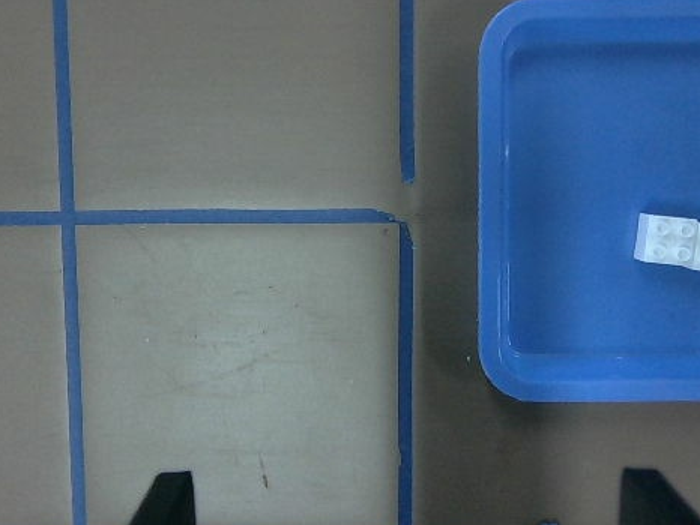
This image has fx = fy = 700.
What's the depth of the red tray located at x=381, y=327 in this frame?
no red tray in view
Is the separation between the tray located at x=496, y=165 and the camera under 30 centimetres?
no
